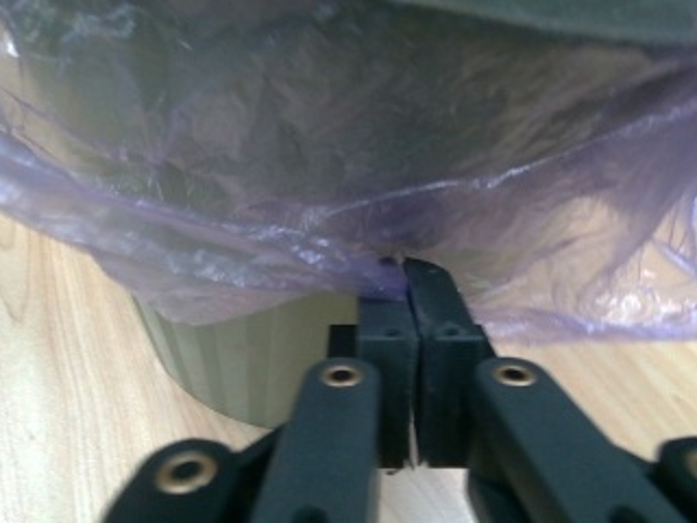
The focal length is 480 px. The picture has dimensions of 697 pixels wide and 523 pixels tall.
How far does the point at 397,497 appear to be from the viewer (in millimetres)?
199

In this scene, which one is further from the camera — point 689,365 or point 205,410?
point 689,365

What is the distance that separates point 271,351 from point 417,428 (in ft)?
0.263

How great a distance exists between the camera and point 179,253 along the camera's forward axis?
101mm

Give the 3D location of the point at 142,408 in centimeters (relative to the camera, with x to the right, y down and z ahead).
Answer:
(-8.8, 6.3, 20.4)

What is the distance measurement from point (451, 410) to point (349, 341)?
22 millimetres

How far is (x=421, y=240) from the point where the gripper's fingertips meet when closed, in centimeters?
1.5

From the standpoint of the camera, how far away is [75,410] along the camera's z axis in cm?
19.8

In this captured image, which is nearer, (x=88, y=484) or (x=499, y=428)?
(x=499, y=428)

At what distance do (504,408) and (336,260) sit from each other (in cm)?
4.6

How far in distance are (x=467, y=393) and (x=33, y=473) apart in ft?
0.602

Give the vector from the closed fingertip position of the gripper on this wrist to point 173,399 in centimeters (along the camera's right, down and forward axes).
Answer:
(-8.8, 5.4, 9.6)

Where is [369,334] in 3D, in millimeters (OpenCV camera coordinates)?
(3, 12, 78)

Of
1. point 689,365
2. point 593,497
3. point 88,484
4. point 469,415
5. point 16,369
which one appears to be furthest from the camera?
point 689,365

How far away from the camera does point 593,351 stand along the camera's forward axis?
27.2 cm

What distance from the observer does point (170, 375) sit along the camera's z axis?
21.4 cm

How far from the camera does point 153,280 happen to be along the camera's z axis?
0.107m

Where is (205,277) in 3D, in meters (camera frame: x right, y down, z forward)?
(-0.031, 0.004, 0.103)

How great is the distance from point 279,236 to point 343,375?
37 millimetres

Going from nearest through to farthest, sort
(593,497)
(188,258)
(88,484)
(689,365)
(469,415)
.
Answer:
(593,497), (469,415), (188,258), (88,484), (689,365)

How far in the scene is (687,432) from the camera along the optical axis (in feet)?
0.807

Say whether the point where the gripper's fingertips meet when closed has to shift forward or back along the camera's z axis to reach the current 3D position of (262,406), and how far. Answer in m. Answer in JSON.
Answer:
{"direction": "forward", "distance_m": 0.076}

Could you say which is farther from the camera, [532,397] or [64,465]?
[64,465]

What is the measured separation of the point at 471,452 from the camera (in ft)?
0.242

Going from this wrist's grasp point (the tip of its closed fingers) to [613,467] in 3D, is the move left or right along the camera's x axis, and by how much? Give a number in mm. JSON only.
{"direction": "right", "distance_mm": 17}

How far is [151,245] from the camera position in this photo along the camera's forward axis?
0.101 metres
